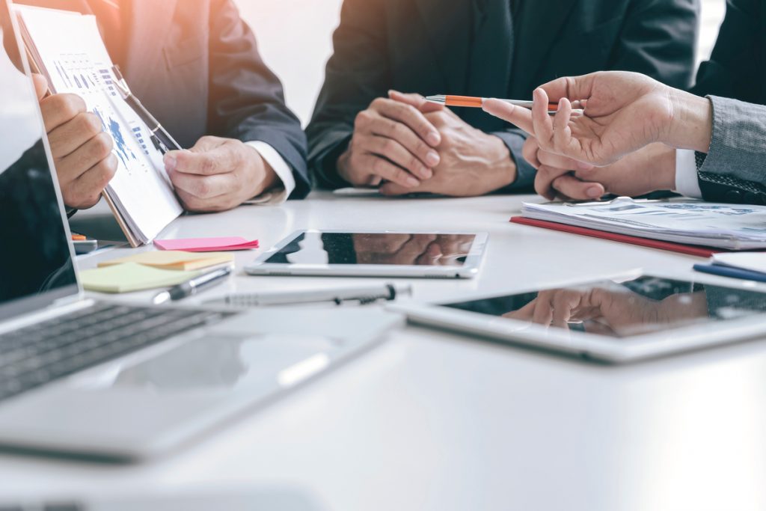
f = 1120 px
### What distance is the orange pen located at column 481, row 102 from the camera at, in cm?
Looks like 114.9 cm.

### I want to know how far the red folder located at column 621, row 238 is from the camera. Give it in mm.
Looks like 972 mm.

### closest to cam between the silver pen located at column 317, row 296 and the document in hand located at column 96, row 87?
I'd say the silver pen.

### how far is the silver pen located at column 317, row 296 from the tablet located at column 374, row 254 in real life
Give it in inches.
5.9 in

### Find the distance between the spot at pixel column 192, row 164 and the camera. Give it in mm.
1153 mm from the camera.

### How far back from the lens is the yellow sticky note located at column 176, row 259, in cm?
Approximately 84.5 cm.

